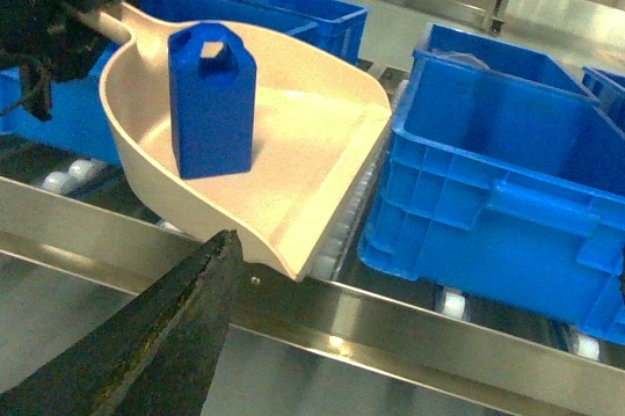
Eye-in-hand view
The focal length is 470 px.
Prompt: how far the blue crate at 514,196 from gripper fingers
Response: 357 millimeters

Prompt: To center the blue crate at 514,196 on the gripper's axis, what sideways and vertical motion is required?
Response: right: 116 millimeters, down: 184 millimeters

